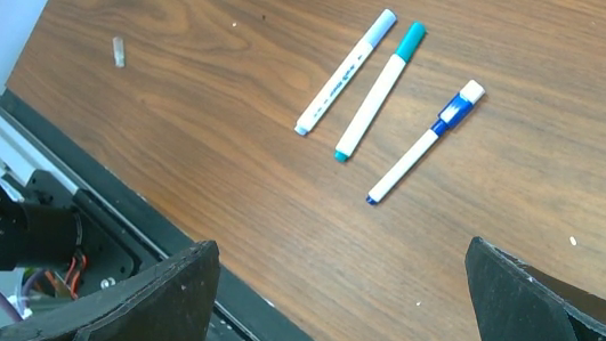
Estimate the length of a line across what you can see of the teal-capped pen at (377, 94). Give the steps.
Actual span ≈ 12.3 cm
Edges: (338, 160), (421, 23)
Apparent span = √((421 − 338)² + (160 − 23)²) = 160 px
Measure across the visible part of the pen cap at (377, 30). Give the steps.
Actual span ≈ 2.9 cm
Edges: (369, 41), (392, 13)
Apparent span = √((392 − 369)² + (41 − 13)²) = 36 px
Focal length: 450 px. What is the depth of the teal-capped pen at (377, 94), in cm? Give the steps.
Depth = focal length × actual span / apparent span = 450 × 12.3 / 160 = 34.6 cm
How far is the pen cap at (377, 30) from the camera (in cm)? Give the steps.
Depth = focal length × actual span / apparent span = 450 × 2.9 / 36 = 36.2 cm
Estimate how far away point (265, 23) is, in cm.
41.9
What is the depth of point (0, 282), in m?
0.503
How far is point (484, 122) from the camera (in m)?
0.323
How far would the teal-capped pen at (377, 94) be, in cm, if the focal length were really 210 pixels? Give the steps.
Depth = focal length × actual span / apparent span = 210 × 12.3 / 160 = 16.1 cm
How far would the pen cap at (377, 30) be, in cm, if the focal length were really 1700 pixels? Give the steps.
Depth = focal length × actual span / apparent span = 1700 × 2.9 / 36 = 136.9 cm
